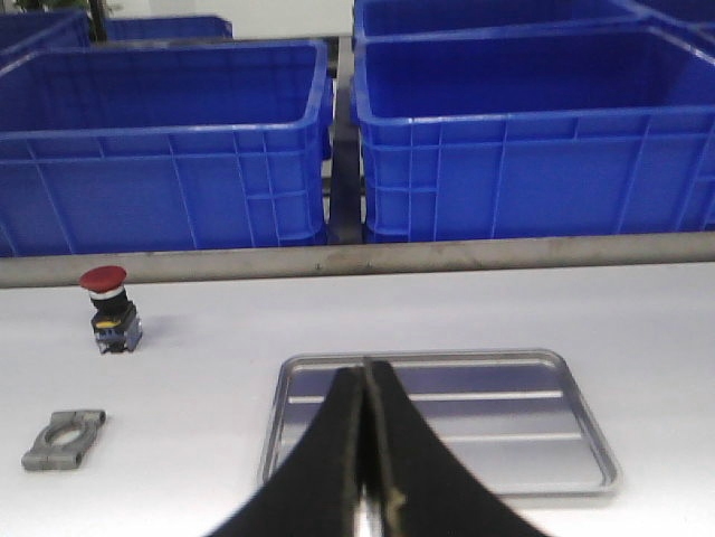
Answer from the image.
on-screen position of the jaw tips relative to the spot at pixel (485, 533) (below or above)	above
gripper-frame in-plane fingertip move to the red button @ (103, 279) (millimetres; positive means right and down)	[-223, 116]
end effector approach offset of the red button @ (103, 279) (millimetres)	343
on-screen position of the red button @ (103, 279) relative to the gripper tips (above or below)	above
